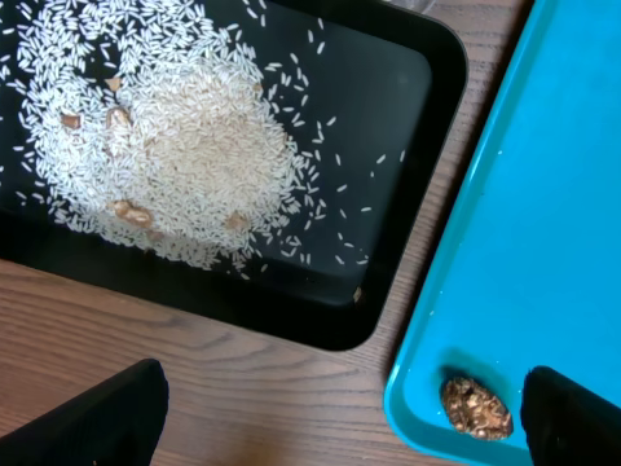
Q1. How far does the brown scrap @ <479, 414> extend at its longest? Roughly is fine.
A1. Looks like 5 centimeters.

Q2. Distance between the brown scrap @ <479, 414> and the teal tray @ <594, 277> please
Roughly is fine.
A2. roughly 12 centimeters

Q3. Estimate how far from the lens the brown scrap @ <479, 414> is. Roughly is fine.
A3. The brown scrap @ <479, 414> sits about 28 centimeters away.

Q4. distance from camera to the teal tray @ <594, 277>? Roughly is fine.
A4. The depth is 27 centimeters.

